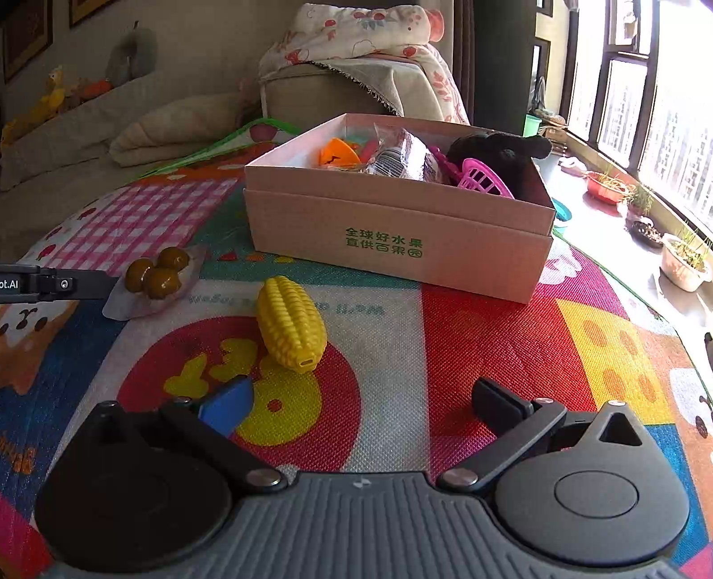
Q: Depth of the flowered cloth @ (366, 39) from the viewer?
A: about 43.2 centimetres
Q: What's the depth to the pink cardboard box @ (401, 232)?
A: about 19.5 centimetres
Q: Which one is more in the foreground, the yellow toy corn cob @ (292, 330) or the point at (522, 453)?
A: the point at (522, 453)
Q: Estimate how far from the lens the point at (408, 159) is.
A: about 21.8 centimetres
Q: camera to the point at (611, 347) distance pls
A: about 17.6 centimetres
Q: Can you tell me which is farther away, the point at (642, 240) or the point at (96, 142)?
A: the point at (642, 240)
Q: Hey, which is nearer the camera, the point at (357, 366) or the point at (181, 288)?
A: the point at (357, 366)
